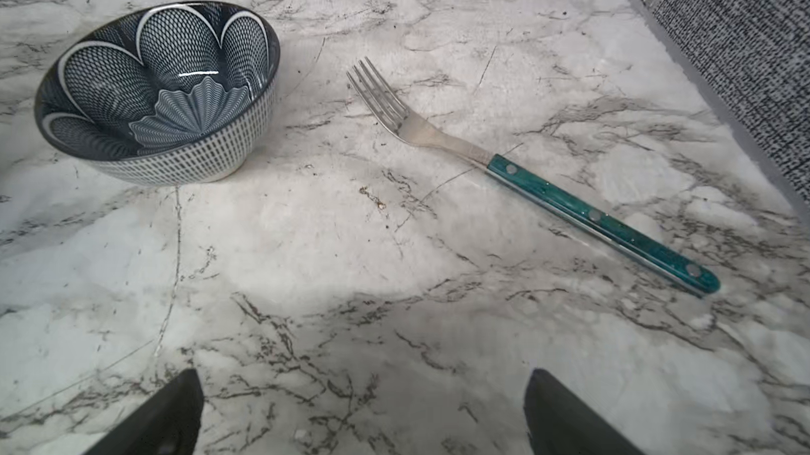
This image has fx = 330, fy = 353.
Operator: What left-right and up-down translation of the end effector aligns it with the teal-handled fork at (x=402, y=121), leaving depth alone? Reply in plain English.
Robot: The offset is 23 mm right and 33 mm up.
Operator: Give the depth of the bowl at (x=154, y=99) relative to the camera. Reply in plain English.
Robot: It's 205 mm away.
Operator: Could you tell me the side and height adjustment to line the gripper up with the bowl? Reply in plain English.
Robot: Approximately 132 mm left and 50 mm up.
